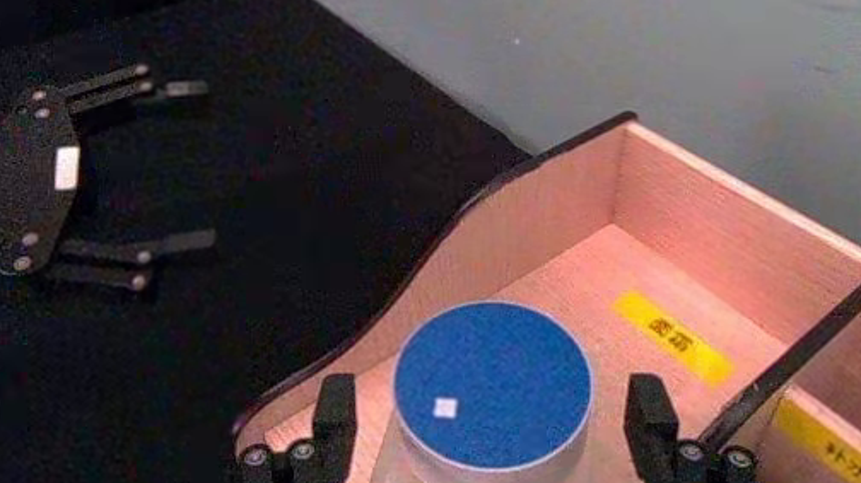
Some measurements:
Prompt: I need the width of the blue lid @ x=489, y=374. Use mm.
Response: 49 mm

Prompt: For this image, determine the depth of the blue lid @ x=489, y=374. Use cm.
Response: 17.0 cm

